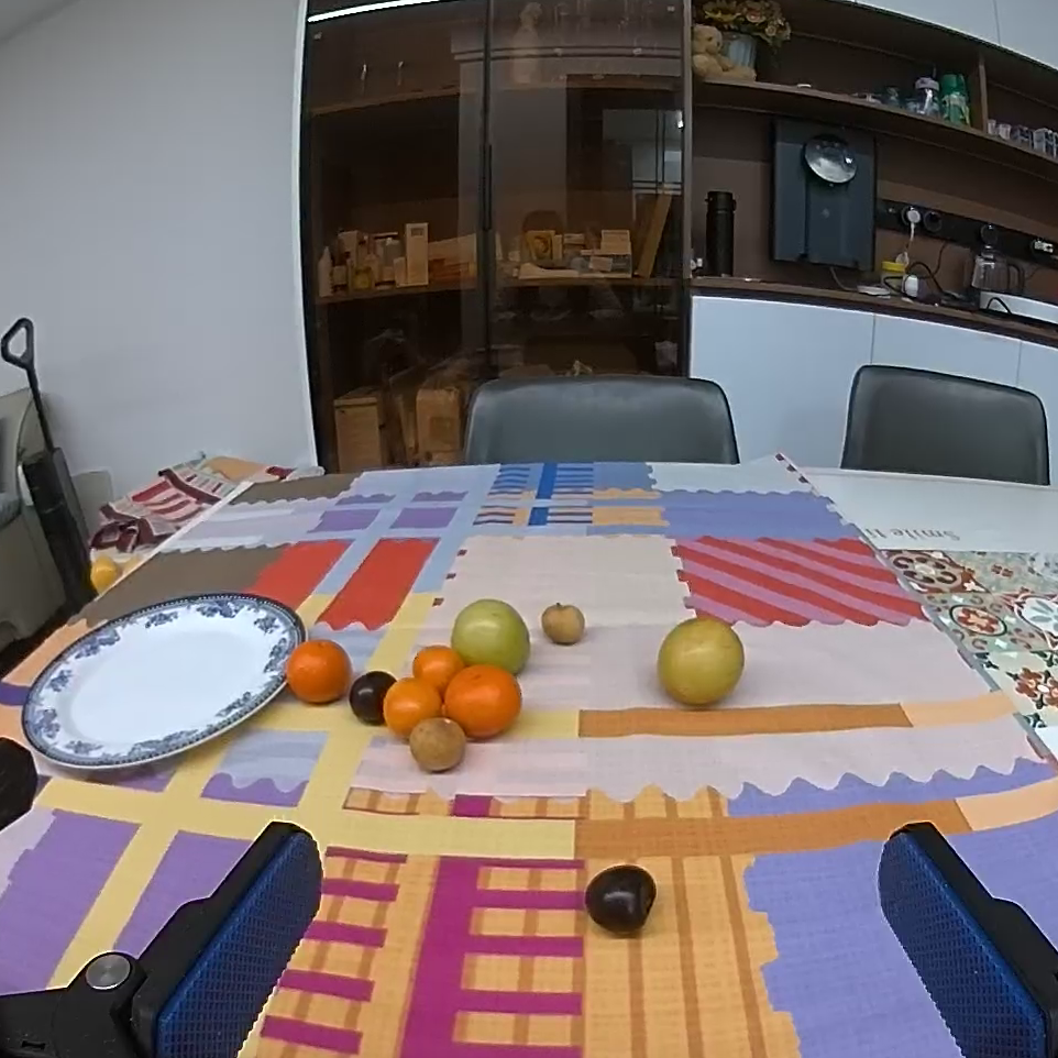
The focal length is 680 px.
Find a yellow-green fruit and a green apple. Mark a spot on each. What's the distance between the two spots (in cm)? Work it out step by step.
Yellow-green fruit: pixel (702, 663), depth ≈ 36.6 cm
Green apple: pixel (489, 636), depth ≈ 39.1 cm
Gap across the image ≈ 12.0 cm
Depth gap = 39.1 - 36.6 = 2.5 cm
Total distance = √(gap across the image² + depth gap²) = √(12.0² + 2.5²) = 12.3 cm
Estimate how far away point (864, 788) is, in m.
0.320
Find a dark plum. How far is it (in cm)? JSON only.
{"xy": [621, 900], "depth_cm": 24.1}
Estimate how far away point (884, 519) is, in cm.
68.7
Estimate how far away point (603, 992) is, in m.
0.224
